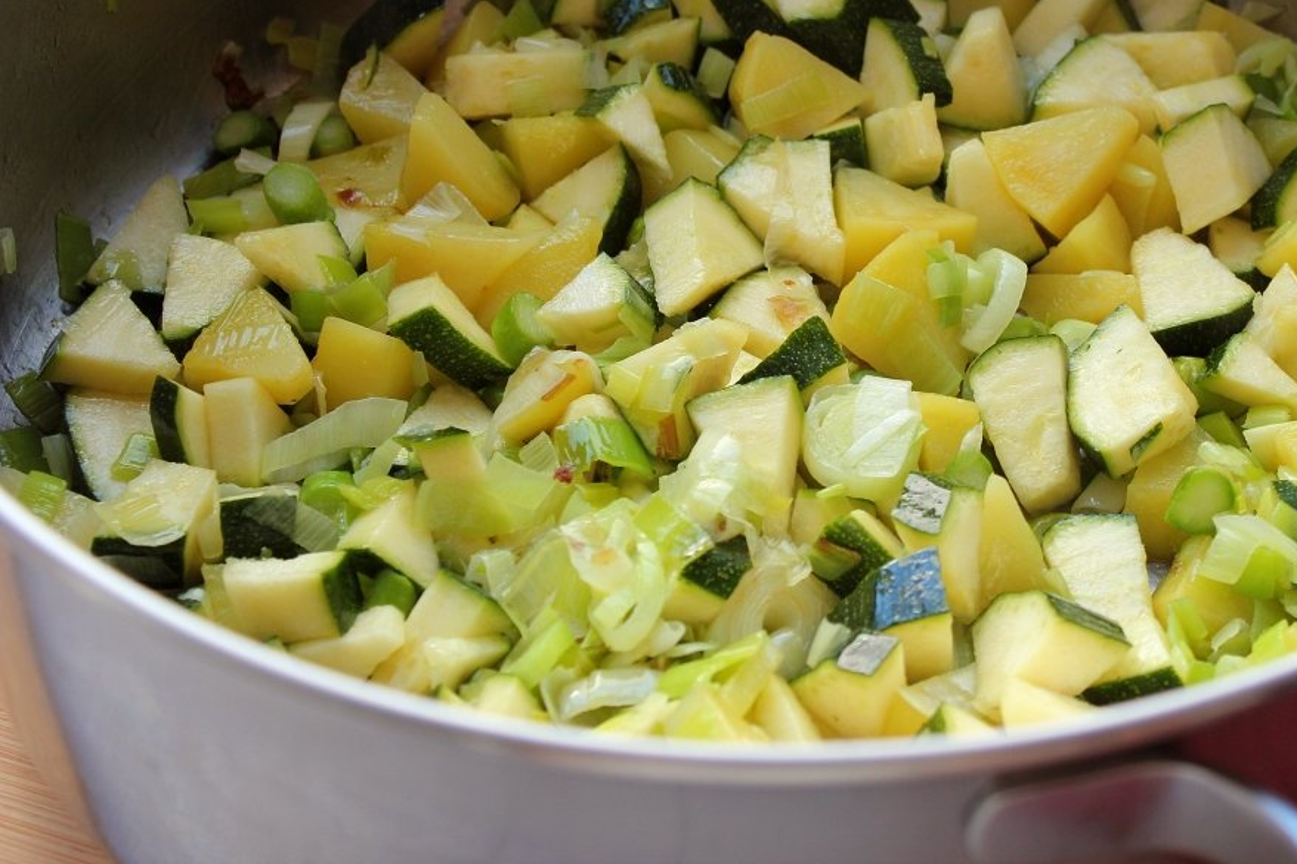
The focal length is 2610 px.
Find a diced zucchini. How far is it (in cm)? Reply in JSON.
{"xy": [1114, 597], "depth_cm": 34.4}
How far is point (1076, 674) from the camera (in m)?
0.326
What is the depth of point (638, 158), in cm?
40.9
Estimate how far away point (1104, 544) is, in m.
0.350
